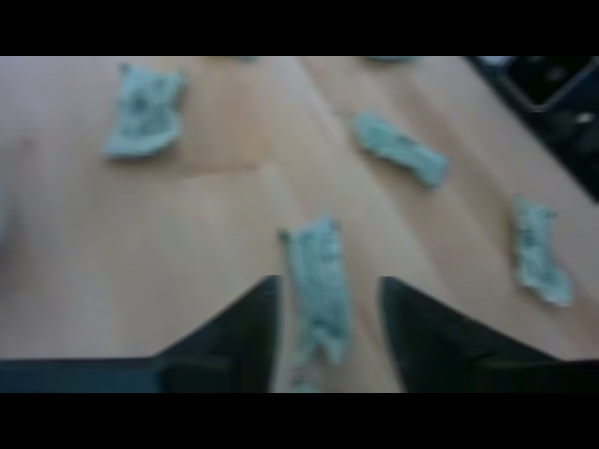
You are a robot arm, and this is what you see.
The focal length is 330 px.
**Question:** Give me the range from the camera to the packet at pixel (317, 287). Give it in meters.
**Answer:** 0.123

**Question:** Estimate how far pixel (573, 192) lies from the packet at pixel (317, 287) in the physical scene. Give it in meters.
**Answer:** 0.195

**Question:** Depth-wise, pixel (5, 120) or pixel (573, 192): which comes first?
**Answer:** pixel (5, 120)

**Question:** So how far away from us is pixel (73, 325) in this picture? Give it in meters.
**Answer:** 0.107

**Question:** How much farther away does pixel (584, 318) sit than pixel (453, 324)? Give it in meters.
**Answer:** 0.089

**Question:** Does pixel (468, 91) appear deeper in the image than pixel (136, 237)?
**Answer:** Yep

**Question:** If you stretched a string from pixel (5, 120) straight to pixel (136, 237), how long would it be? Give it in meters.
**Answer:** 0.076

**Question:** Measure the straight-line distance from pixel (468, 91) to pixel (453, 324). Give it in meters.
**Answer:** 0.221

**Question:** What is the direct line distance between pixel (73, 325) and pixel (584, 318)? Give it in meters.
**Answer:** 0.221

